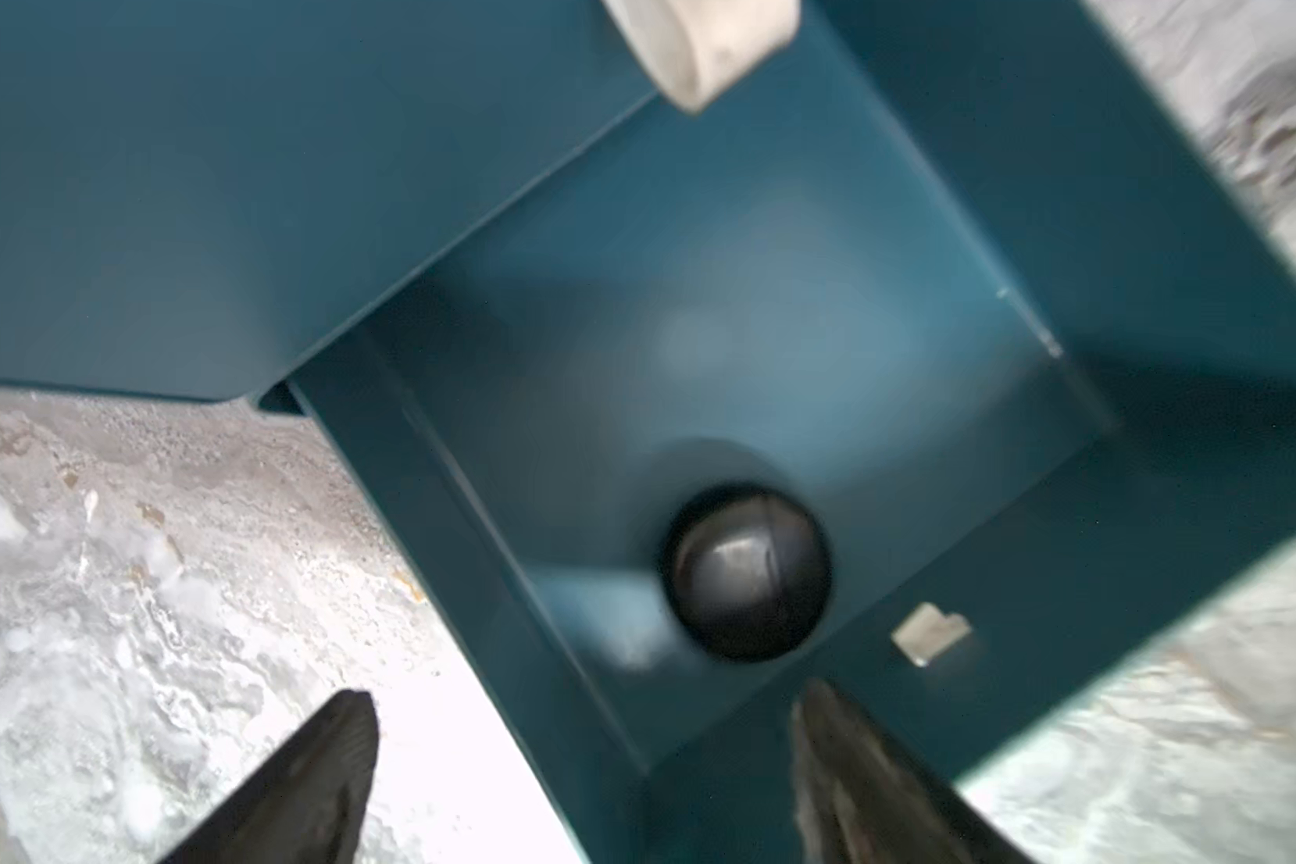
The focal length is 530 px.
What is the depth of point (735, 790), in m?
0.131
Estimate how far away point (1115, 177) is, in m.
0.122
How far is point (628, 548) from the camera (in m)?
0.167
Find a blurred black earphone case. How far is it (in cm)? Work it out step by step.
Location: (747, 572)
Endpoints: (680, 621), (822, 535)
Span in pixels = sqrt((822 - 680)**2 + (621 - 535)**2) = 166 px
Actual span ~ 4.5 cm
Depth = focal length * actual span / span in pixels = 530 * 4.5 / 166 = 14.4 cm
